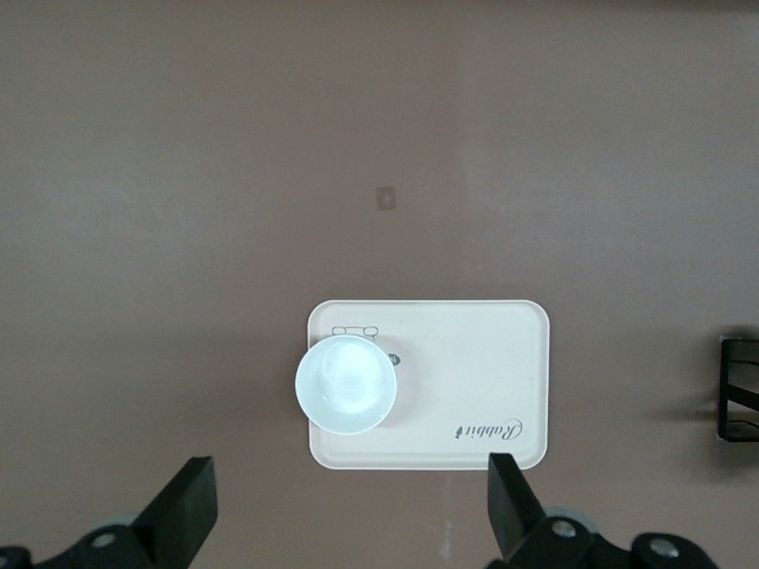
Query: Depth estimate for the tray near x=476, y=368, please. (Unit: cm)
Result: 59.2cm
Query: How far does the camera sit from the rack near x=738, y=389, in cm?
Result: 56.2cm
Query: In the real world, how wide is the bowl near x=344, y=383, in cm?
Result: 12.0cm
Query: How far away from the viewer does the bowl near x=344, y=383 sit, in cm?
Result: 58.1cm
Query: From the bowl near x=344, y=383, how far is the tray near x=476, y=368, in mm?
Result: 170mm
